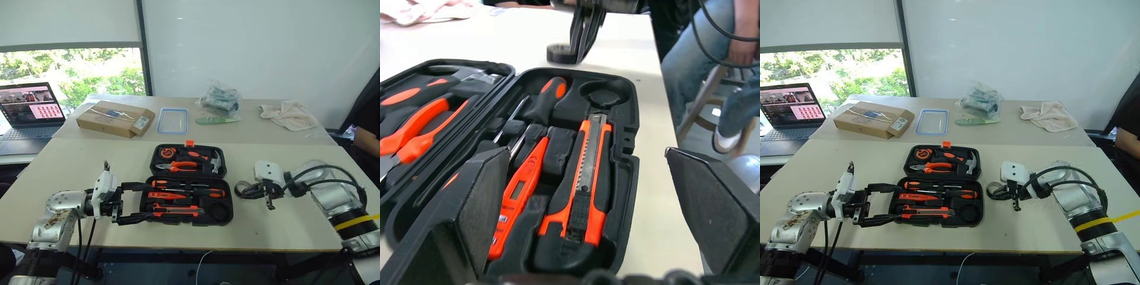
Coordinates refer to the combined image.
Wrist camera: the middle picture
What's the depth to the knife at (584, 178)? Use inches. About 6.8 inches.
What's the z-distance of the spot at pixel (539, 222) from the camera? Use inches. About 5.7 inches.
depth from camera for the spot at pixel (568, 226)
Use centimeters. About 14.2 centimeters.
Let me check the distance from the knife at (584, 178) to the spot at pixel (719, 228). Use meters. About 0.110 meters.
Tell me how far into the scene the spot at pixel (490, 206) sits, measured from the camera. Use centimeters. About 7.7 centimeters.
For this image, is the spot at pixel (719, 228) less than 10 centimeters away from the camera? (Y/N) Y.
